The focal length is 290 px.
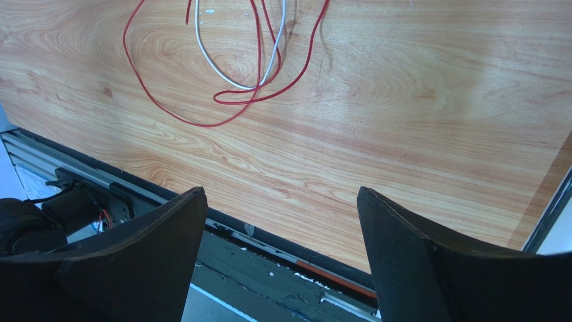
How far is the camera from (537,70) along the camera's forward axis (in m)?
0.156

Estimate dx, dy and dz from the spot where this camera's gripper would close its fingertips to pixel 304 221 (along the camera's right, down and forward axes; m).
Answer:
(0.022, 0.043, 0.133)

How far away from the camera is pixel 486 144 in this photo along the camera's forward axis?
18.1 centimetres

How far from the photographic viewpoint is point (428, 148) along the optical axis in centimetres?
19.9

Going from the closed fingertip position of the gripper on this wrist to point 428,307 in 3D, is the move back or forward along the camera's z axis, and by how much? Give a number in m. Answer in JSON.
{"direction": "back", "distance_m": 0.073}

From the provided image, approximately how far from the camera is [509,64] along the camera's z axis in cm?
16.1

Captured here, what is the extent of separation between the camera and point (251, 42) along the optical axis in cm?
23.4

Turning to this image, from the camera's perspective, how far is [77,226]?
442 millimetres

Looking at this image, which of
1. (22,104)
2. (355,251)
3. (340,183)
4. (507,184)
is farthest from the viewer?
(22,104)

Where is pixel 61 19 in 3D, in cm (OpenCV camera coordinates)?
(-26.7, -17.0, 34.5)

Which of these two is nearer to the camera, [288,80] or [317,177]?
[288,80]

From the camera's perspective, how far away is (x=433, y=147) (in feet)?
0.650

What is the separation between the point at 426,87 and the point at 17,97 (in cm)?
63.2

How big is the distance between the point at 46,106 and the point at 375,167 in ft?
1.671

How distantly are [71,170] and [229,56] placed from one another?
1.374ft

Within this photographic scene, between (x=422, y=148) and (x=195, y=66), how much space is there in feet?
0.691

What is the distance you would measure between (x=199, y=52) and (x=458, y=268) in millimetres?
263

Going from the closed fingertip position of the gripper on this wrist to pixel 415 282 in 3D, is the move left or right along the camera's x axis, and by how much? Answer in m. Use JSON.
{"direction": "right", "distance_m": 0.039}

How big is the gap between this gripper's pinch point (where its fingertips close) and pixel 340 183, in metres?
0.109

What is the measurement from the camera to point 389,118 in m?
0.204

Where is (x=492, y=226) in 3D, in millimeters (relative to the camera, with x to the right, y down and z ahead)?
(147, 47, 199)

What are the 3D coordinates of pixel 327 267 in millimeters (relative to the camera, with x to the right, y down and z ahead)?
(51, 119, 320)

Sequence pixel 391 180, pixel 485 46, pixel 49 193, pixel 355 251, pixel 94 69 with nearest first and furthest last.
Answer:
pixel 485 46, pixel 391 180, pixel 355 251, pixel 94 69, pixel 49 193

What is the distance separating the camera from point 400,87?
0.193m

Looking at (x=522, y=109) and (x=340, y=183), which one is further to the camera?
(x=340, y=183)

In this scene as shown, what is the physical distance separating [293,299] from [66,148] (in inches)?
17.65

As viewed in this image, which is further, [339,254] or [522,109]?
[339,254]
